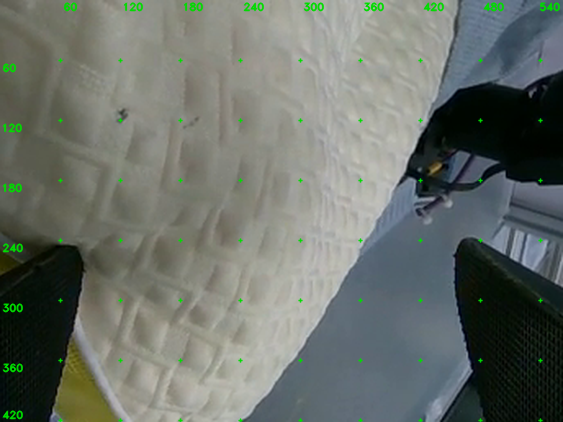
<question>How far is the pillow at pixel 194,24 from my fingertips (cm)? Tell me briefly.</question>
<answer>Something like 5.4 centimetres.</answer>
